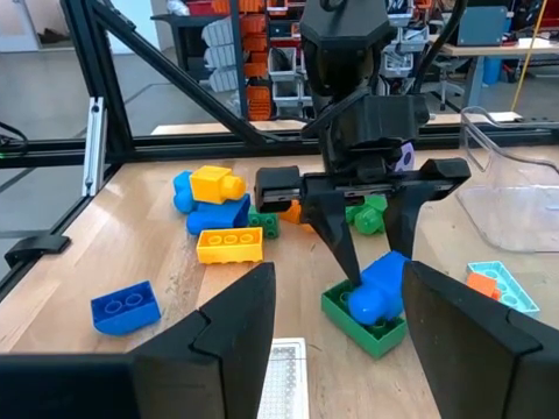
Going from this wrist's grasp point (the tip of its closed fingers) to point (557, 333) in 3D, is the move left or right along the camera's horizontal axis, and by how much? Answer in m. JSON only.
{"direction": "right", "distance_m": 0.030}

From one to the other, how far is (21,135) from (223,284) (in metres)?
0.53

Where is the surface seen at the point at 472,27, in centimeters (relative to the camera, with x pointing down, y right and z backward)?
(-95.2, 100.6, -189.6)

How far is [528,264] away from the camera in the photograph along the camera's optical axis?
353mm

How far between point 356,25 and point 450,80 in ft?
14.04

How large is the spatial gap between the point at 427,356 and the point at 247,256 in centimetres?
29.9

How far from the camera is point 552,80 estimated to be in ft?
12.57

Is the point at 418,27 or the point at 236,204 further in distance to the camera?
the point at 418,27

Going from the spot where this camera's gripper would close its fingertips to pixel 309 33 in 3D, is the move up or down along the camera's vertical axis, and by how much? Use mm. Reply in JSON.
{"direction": "up", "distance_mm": 150}

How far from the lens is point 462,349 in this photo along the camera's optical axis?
7.0cm

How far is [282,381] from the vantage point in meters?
0.25

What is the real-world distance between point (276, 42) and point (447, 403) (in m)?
2.38

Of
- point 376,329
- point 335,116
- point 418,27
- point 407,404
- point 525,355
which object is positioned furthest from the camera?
point 418,27

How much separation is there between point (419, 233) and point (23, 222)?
2286mm

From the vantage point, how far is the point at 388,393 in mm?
251

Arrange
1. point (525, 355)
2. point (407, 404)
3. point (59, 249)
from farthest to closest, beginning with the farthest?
point (59, 249), point (407, 404), point (525, 355)

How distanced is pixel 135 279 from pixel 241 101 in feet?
7.70

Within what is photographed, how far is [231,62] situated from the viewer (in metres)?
2.49

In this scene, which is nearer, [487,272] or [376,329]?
[376,329]

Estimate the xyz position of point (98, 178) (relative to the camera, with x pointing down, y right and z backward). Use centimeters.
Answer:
(-4.4, -25.5, -54.7)

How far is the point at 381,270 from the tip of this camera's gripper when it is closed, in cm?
18.4

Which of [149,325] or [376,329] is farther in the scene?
[149,325]

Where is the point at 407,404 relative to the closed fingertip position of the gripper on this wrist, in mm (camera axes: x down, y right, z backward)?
(111, 68, -136)

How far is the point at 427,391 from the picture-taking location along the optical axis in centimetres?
25.0

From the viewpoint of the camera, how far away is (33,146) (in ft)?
2.14

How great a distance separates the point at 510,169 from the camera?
33.3 cm

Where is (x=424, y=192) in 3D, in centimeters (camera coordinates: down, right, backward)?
(-1.4, 11.7, -29.7)
